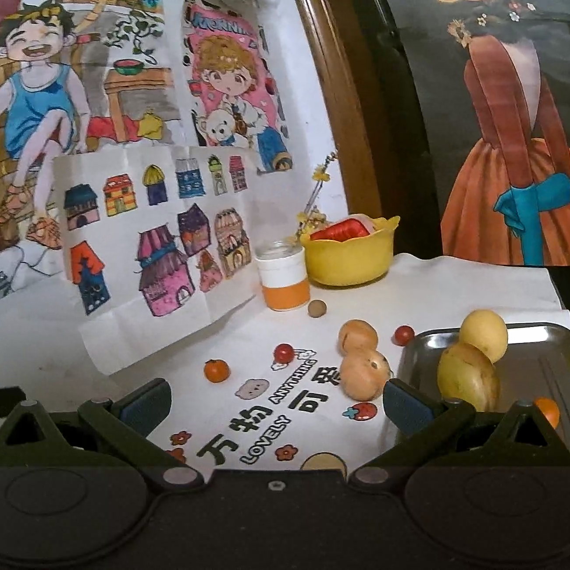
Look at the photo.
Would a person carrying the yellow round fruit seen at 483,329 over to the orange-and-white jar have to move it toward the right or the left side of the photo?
left
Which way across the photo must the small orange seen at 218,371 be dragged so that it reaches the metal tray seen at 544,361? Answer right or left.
right
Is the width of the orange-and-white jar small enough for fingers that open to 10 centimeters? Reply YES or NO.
YES
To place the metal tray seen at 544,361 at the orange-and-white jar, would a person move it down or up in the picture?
up
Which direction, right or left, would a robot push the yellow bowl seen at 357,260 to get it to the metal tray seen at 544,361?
right
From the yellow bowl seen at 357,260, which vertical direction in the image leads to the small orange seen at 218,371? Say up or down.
down
